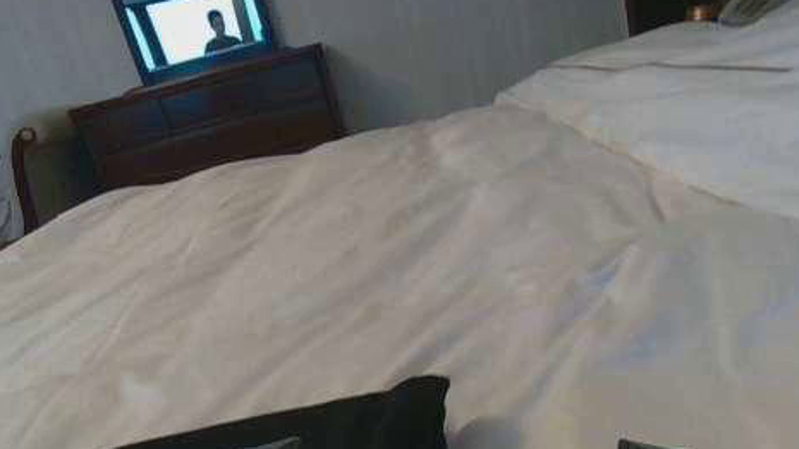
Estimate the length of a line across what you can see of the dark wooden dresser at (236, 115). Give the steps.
Actual span ≈ 112.3 cm
Edge pixels: (89, 154), (332, 90)
Span in pixels = √((332 - 89)² + (154 - 90)²) = 251 px
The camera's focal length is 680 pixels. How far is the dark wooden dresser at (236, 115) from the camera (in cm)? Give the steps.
Distance from the camera = focal length · actual span / span in pixels = 680 · 112.3 / 251 = 304.2 cm
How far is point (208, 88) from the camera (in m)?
2.96
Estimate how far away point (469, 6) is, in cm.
342.2
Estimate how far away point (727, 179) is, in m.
0.64
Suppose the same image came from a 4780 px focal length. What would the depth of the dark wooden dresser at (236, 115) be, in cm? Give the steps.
Distance from the camera = focal length · actual span / span in pixels = 4780 · 112.3 / 251 = 2138.6 cm
